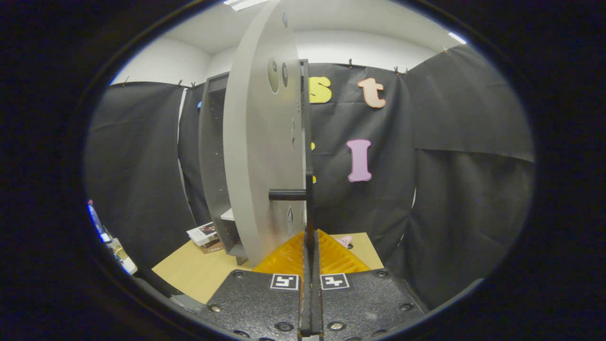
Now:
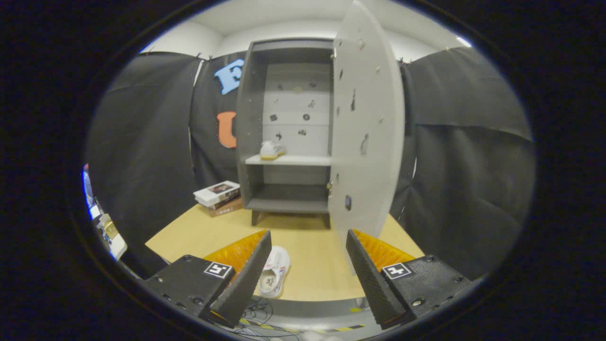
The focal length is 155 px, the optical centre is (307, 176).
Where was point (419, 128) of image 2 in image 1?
[419, 153]
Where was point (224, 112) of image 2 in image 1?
hidden
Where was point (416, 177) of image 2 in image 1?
[416, 208]
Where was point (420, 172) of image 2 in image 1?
[420, 202]
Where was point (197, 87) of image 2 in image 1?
[182, 119]
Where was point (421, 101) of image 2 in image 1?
[420, 121]
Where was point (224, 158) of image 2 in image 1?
hidden
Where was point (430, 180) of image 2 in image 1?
[429, 211]
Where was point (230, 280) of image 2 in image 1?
on the gripper
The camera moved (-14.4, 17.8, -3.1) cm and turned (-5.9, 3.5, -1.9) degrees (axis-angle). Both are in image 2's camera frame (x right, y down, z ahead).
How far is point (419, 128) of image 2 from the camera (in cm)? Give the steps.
Match in image 1: (419, 153)
Lens distortion: too large to triangulate
Depth ≈ 92.3 cm
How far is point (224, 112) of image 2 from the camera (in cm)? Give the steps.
Match in image 1: hidden, so can't triangulate
Depth ≈ 90.5 cm
